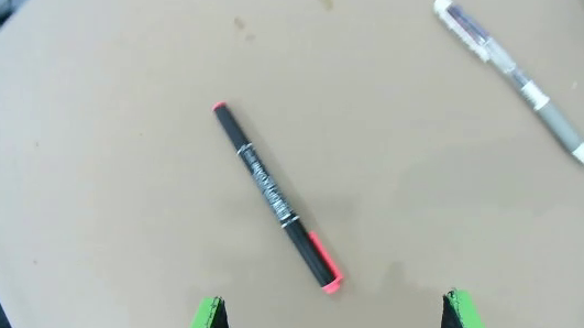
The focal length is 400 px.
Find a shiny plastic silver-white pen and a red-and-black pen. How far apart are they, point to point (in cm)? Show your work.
Shiny plastic silver-white pen: pixel (510, 77), depth ≈ 21.8 cm
Red-and-black pen: pixel (276, 197), depth ≈ 23.1 cm
Difference across the image ≈ 16.0 cm
Depth difference = 23.1 - 21.8 = 1.3 cm
Total distance = √(difference across the image² + depth difference²) = √(16.0² + 1.3²) = 16.1 cm
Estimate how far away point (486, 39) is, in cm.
21.8
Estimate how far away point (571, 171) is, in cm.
21.8
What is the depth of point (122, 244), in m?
0.251
